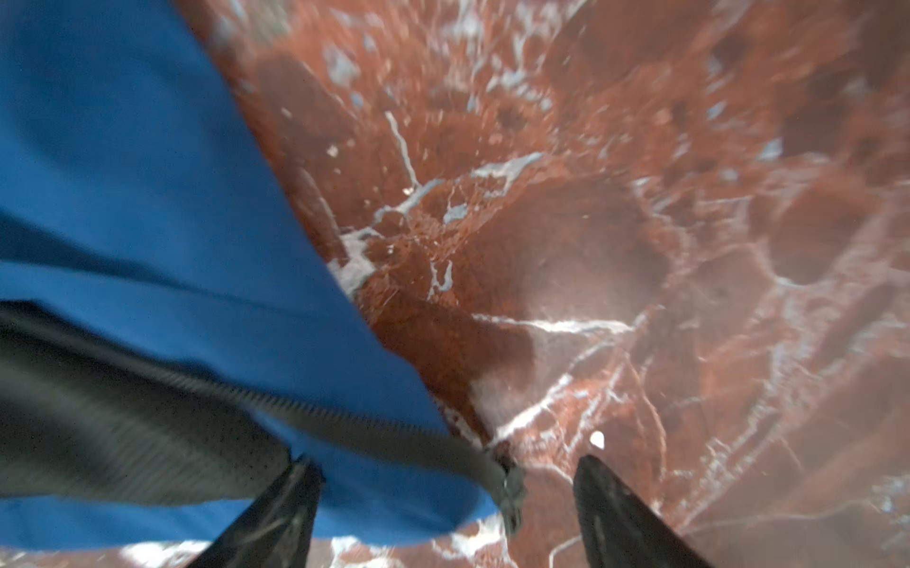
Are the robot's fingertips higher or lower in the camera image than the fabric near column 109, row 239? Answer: In the camera image, the robot's fingertips appear lower than the fabric near column 109, row 239.
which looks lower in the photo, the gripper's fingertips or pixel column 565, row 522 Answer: In the photo, pixel column 565, row 522 appears lower than the gripper's fingertips.
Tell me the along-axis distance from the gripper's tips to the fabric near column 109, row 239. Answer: 1.9 centimeters or so.
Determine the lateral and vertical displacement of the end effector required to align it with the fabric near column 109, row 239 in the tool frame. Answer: Move 8.6 centimeters left and 6.0 centimeters up.
